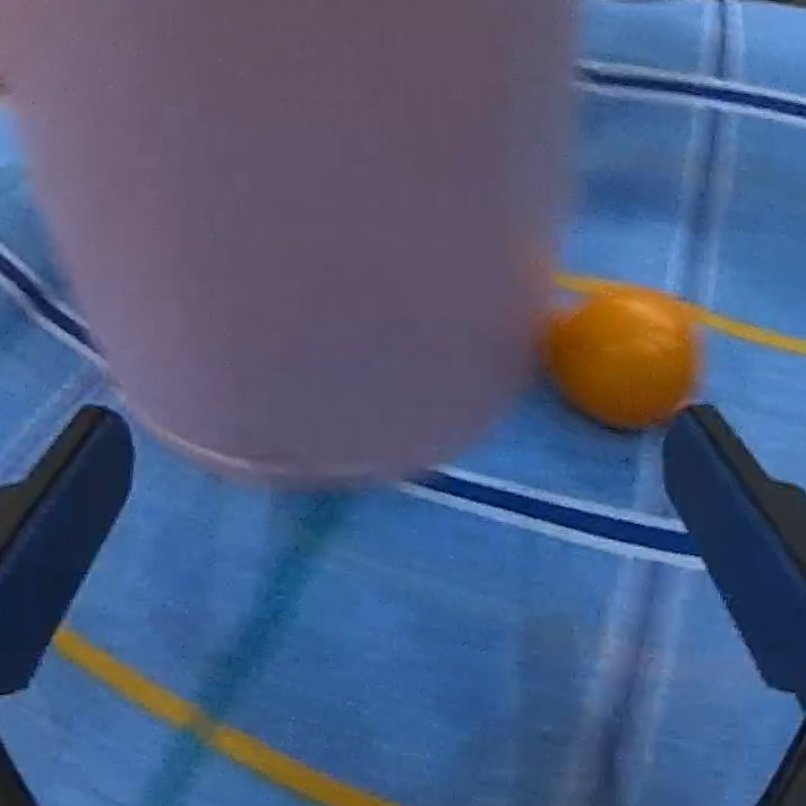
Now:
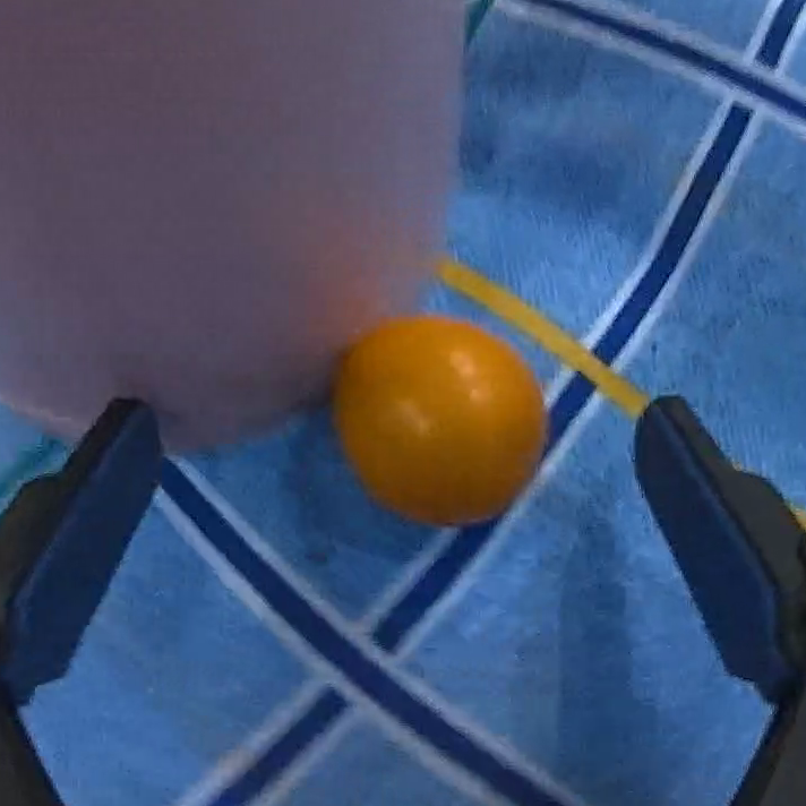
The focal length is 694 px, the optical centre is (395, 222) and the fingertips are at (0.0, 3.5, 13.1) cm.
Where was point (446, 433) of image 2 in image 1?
[648, 358]
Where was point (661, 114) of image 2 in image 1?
[657, 131]
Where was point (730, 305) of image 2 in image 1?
[750, 238]
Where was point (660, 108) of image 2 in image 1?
[654, 127]
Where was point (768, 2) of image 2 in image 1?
[701, 34]
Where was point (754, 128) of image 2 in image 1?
[726, 120]
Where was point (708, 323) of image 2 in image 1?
[739, 255]
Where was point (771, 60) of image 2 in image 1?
[719, 73]
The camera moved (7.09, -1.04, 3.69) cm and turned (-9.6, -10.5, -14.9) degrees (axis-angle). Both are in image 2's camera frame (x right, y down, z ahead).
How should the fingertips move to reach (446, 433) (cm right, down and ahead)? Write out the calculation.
Same point in image 1: (648, 358)
Lens distortion: noticeable, but triangulation still works here
With the camera's turn undone = (648, 358) rotated by (9.6, 10.5, 14.9) degrees = (761, 328)
Disparity in x = 761 - 446 = 315 px
Pixels from centre = 761 - 395 = 366 px
Depth = (focal length · move right - pixels from centre · move ahead) / disparity = (694 · 7.09 - 366 · 3.69) / 315 = (4920.46 - 1350.54) / 315 = 3569.92 / 315 = 11.3 cm
Right of the camera ≈ 0.9 cm
Down from the camera ≈ 3.6 cm
From the fingertips = (right, down, depth) - fingertips = (0.9, 3.6, 11.3) - (0.0, 3.5, 13.1) = (0.9, 0.1, -1.8) cm
Between the fingers? yes
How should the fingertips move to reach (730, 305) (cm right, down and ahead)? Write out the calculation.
Same point in image 1: (750, 238)
Lens distortion: too large to triangulate
Estimated depth ≈ 13.7 cm
Right of the camera ≈ 7.2 cm
Down from the camera ≈ 1.8 cm
From the fingertips = (right, down, depth) - fingertips = (7.2, 1.8, 13.7) - (0.0, 3.5, 13.1) = (7.2, -1.7, 0.6) cm
Between the fingers? no
